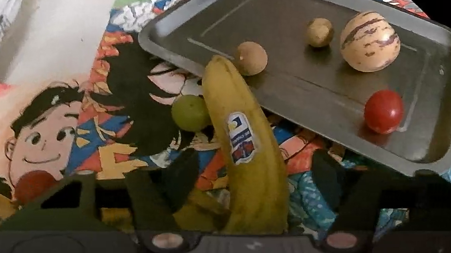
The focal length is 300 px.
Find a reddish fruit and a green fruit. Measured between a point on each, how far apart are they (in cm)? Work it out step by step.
Reddish fruit: at (384, 108), depth ≈ 18.6 cm
Green fruit: at (190, 115), depth ≈ 19.6 cm
Difference in the image plane ≈ 13.0 cm
Depth difference = 19.6 - 18.6 = 1.0 cm
Straight-line distance = sqrt(difference in the image plane^2 + depth difference^2) = sqrt(13.0^2 + 1.0^2) = 13.0 cm
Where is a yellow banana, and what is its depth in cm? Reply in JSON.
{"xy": [257, 174], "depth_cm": 14.5}
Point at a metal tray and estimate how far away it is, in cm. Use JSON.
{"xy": [308, 86], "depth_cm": 23.6}
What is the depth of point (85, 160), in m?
0.183
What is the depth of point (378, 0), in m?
0.310
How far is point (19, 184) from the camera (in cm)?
13.7
